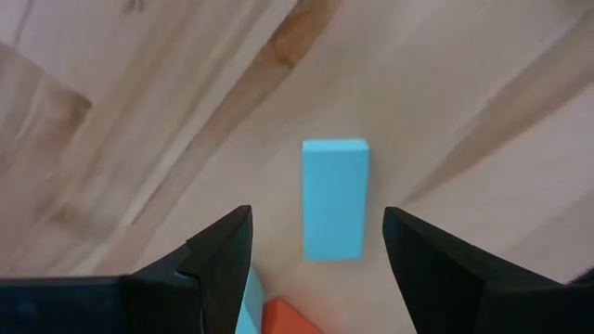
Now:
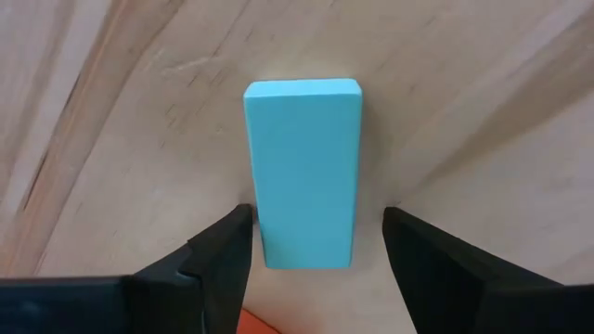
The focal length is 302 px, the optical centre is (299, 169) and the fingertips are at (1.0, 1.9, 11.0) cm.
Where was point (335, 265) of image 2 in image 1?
[349, 257]
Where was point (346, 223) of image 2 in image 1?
[358, 227]
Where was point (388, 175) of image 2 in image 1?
[387, 194]
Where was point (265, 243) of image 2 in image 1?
[305, 242]
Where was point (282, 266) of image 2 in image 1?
[314, 258]
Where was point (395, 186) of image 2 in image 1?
[392, 200]
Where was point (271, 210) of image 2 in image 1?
[311, 218]
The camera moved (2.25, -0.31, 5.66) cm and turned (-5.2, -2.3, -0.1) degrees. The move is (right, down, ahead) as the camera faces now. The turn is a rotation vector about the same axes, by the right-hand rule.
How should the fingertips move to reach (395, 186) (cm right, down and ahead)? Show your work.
Same point in image 1: (392, 200)
Lens distortion: small, but the shift is too small to rely on once the turn is undone
Depth by eye: about 10.3 cm
Right of the camera = (x - centre x) * depth / focal length = (395 - 299) * 10.3 / 302 = 3.3 cm
Down from the camera = (y - centre y) * depth / focal length = (186 - 169) * 10.3 / 302 = 0.6 cm
From the fingertips = (right, down, depth) - fingertips = (3.3, 0.6, 10.3) - (1.0, 1.9, 11.0) = (2.3, -1.3, -0.7) cm
Would the fingertips close on that exact spot? maybe
